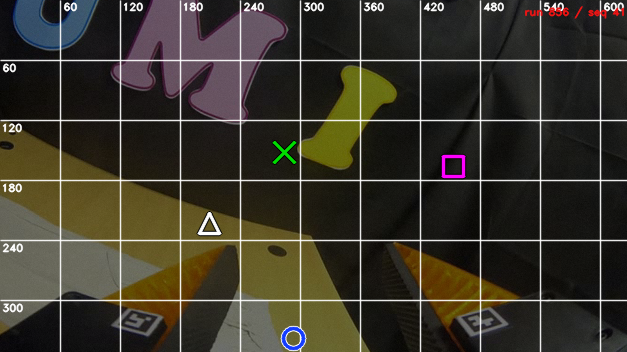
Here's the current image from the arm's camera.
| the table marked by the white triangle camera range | 751 mm. |
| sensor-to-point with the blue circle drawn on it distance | 459 mm. |
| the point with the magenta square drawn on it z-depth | 816 mm. |
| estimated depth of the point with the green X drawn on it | 722 mm. |
